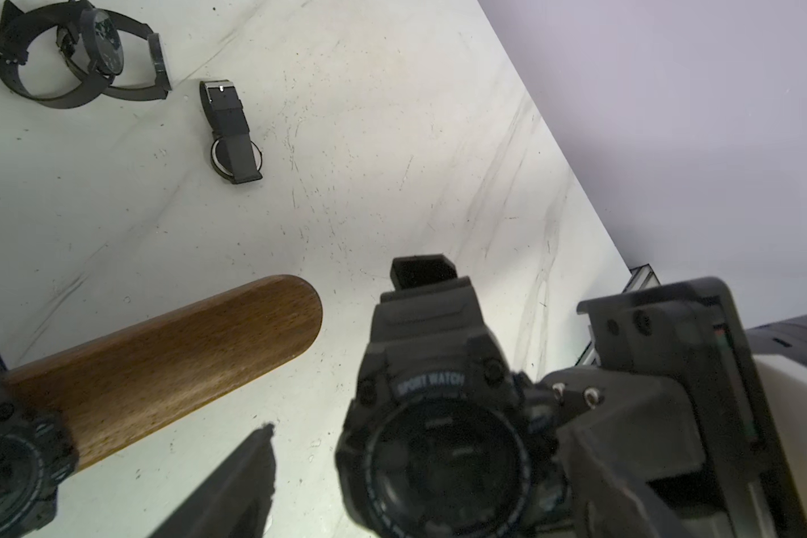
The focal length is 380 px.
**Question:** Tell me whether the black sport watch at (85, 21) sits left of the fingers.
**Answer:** Yes

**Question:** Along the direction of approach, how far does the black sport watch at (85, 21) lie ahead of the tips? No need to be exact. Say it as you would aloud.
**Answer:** Twenty-two centimetres

